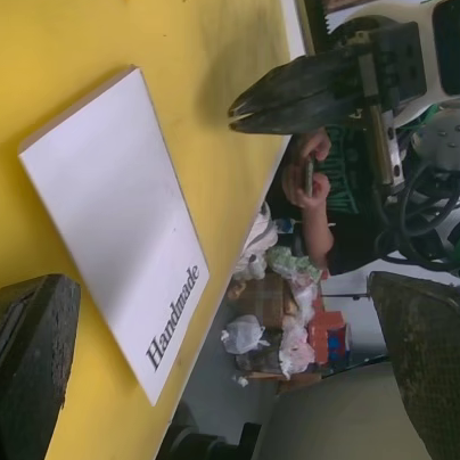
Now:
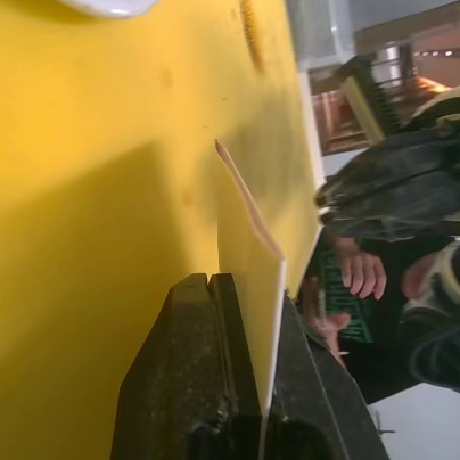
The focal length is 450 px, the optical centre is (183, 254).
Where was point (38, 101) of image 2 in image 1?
[12, 56]
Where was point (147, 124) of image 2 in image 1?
[107, 50]
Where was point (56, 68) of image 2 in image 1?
[22, 22]
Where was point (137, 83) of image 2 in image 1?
[93, 13]
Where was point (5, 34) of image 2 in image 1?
out of view
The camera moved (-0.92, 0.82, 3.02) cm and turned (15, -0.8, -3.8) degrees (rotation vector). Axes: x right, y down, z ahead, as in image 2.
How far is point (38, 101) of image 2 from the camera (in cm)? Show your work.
Same point in image 1: (12, 56)
Lens distortion: small
Without the rotation = (12, 56) rotated by (-15, 0.8, 3.8) degrees = (41, 176)
Parallax in y = 176 - 101 = 75 px
Pixels from centre = 176 - 254 = -78 px
Depth = (focal length × move down - pixels from centre × move ahead) / parallax = (450 × 0.82 - (-78) × 3.02) / 75 = (369 - (-235.56)) / 75 = 604.56 / 75 = 8.1 cm
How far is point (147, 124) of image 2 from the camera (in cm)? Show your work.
Same point in image 1: (107, 50)
Lens distortion: small
Without the rotation = (107, 50) rotated by (-15, 0.8, 3.8) degrees = (128, 176)
Parallax in y = 176 - 124 = 52 px
Pixels from centre = 176 - 254 = -78 px
Depth = (focal length × move down - pixels from centre × move ahead) / parallax = (450 × 0.82 - (-78) × 3.02) / 52 = (369 - (-235.56)) / 52 = 604.56 / 52 = 11.6 cm
